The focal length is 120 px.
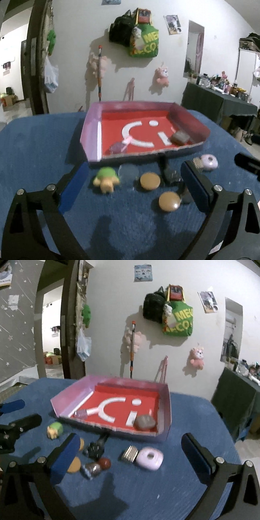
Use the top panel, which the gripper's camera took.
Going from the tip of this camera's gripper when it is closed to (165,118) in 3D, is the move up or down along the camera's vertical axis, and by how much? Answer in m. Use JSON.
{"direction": "up", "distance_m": 0.074}

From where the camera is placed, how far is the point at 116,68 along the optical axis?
4.145ft

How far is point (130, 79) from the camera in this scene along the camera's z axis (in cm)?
136.1

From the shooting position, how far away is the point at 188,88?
4.872 ft

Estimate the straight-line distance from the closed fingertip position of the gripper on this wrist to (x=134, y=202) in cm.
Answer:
10.8

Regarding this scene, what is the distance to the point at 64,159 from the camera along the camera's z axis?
0.844 feet

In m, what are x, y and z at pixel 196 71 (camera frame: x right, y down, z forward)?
(0.951, -0.840, 1.427)

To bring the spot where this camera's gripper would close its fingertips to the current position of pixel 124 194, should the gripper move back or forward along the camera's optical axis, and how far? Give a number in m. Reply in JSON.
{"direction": "forward", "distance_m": 0.069}

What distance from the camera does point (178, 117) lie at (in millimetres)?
433

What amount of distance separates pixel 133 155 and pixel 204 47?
191.7cm

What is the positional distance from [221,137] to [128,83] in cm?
121.2

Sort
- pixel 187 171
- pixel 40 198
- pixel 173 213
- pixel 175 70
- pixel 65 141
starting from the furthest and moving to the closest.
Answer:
1. pixel 175 70
2. pixel 65 141
3. pixel 173 213
4. pixel 187 171
5. pixel 40 198

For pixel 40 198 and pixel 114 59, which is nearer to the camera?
pixel 40 198

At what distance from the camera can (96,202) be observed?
0.179 meters

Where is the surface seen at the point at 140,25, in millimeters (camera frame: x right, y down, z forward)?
(94, -1052, 902)

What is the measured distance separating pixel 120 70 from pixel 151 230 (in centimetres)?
141.9

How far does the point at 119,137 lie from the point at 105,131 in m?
0.051

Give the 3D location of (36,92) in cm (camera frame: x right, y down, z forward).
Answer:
(-57.6, -22.5, 56.8)

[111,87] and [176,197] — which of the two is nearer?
[176,197]

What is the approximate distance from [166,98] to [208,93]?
0.582 m

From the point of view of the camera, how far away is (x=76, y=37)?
96.6 centimetres

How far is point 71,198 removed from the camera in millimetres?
70

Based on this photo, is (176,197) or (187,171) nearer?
(187,171)

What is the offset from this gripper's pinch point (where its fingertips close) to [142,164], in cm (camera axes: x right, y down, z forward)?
(2.4, 4.5, 13.5)

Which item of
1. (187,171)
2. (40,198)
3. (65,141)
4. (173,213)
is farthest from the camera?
(65,141)

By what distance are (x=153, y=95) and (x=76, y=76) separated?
0.974 m

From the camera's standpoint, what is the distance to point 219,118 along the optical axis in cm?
102.7
